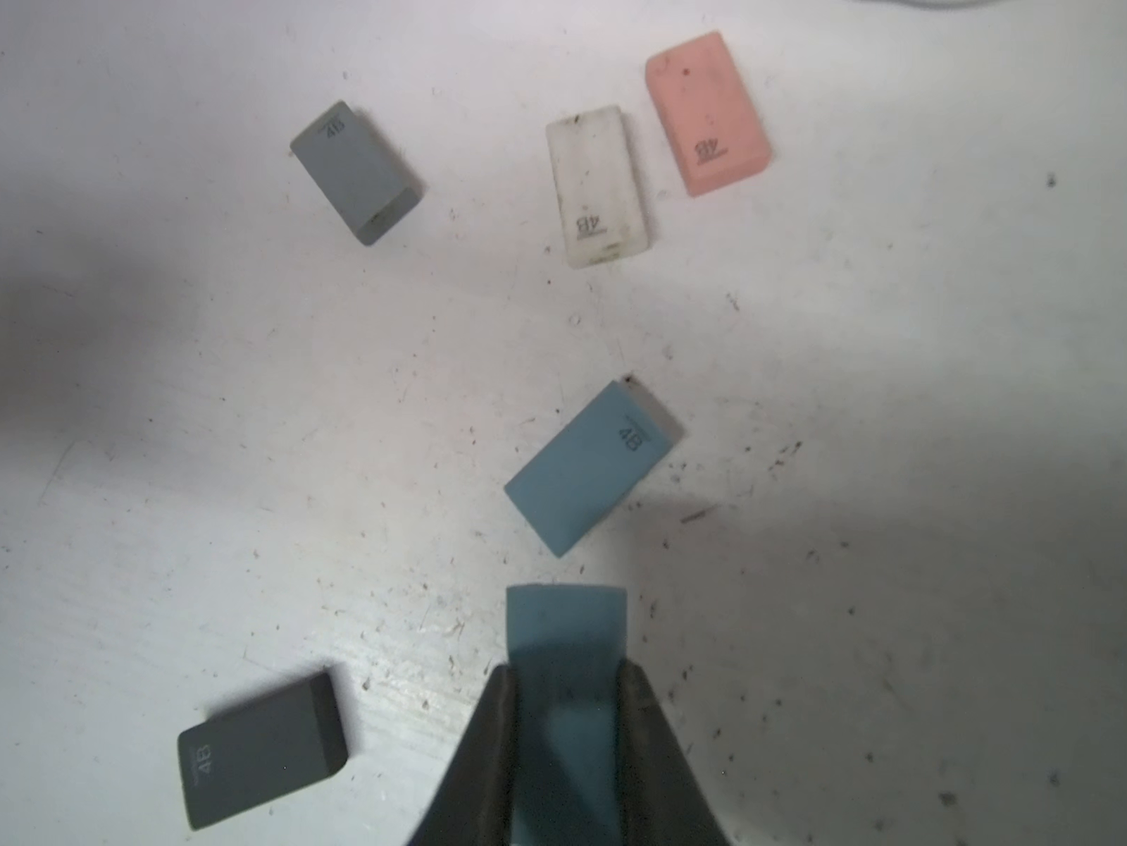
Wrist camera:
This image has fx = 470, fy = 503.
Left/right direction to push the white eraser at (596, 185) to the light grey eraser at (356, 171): left.
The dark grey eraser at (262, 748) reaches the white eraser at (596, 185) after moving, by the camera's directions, 0.096 meters to the right, 0.154 meters up and 0.014 meters forward.
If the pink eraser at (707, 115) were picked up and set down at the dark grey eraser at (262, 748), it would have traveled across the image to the left.
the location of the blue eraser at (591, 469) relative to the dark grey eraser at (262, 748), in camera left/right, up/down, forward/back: 0.093 meters to the right, 0.073 meters up and 0.000 meters forward
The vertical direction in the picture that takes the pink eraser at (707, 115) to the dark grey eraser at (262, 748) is down.
